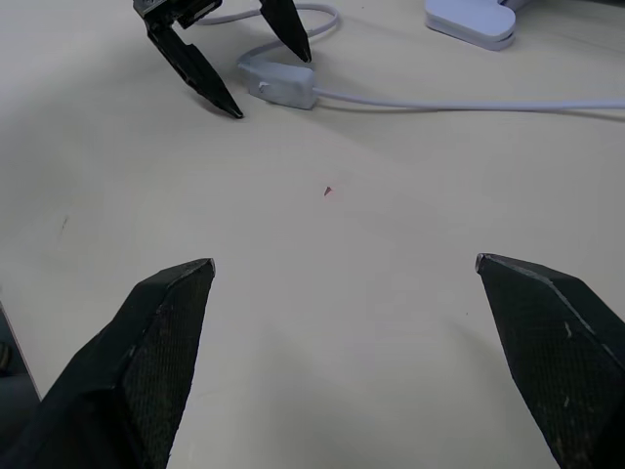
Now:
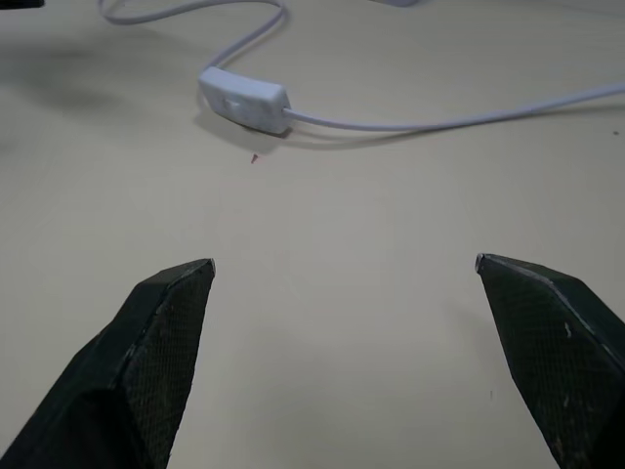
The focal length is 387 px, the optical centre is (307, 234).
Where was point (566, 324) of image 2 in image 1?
on the gripper
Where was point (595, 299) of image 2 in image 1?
on the gripper
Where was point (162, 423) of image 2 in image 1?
on the gripper
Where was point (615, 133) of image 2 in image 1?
out of view
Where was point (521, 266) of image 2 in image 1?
on the gripper
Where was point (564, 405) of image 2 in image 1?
on the gripper
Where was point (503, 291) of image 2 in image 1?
on the gripper
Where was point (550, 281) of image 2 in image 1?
on the gripper
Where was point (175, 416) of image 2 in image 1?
on the gripper
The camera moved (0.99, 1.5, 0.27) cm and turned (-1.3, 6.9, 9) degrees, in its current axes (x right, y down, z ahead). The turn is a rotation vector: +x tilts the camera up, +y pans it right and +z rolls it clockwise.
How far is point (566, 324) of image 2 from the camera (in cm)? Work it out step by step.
In image 1: it moves with the camera, so can't triangulate
Depth ~ 6.7 cm
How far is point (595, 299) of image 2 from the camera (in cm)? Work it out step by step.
In image 1: it moves with the camera, so can't triangulate
Depth ~ 7.0 cm
